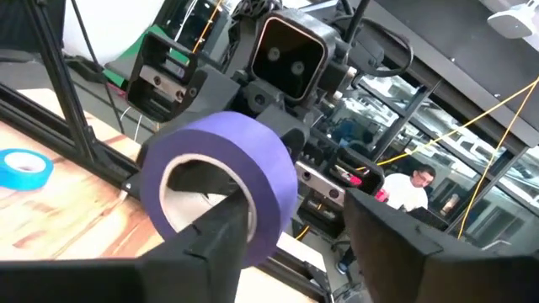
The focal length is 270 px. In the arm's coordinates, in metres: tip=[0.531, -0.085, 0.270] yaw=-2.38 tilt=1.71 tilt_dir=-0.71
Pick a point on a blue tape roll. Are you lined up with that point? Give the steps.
Blue tape roll: at (27, 167)
Going straight down, the gripper lands at: (300, 198)
Error right in the picture ≈ -0.260 m
Error up in the picture ≈ 0.259 m
Picture right, in the arm's axes = (cos(yaw), sin(yaw)) = (cos(-2.38), sin(-2.38)) = (-0.724, -0.690)
Picture up, in the arm's axes = (-sin(yaw), cos(yaw)) = (0.690, -0.724)
Move = error right · picture right + error up · picture up = -0.260 · (-0.724, -0.690) + 0.259 · (0.690, -0.724) = (0.367, -0.008) m
New position = tip + move = (0.531, -0.085) + (0.367, -0.008) = (0.898, -0.093) m
Length of the move = √(0.367² + (-0.008)²) = 0.367 m
Lined up (within 0.02 m)? 0.367 ≥ 0.02, so no
